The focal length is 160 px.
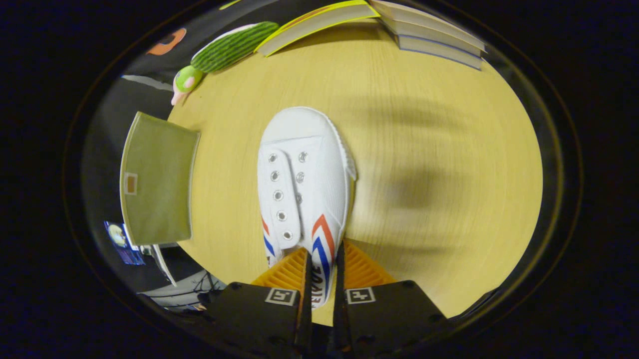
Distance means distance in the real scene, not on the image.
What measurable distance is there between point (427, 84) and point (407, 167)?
0.14 meters

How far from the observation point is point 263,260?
0.19 metres

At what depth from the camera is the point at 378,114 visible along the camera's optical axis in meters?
0.16

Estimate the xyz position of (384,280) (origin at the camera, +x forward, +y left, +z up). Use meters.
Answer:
(0.079, -0.037, -0.066)

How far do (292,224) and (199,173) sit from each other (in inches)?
10.29

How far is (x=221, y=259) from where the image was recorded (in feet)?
0.73

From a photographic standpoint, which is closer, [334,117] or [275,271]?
[275,271]

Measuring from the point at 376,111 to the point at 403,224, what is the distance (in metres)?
0.14

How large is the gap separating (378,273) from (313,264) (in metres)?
0.05

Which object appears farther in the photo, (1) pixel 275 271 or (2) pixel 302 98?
(2) pixel 302 98

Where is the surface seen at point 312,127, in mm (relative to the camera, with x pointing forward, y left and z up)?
(130, 9, 56)

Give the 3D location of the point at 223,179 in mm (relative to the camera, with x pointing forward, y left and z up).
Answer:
(224, 157, 11)

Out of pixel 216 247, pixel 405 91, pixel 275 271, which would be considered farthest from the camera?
pixel 216 247

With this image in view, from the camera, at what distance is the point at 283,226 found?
12.6cm

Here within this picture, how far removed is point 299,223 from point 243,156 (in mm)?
156

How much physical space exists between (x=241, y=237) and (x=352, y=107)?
0.807ft

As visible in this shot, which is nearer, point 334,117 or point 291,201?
point 291,201

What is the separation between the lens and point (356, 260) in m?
0.11

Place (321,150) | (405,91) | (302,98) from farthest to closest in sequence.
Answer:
(302,98) > (405,91) > (321,150)

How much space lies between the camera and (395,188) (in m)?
0.15

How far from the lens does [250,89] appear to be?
228 mm

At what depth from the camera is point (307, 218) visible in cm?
12.3

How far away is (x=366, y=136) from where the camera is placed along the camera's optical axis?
16.1 centimetres
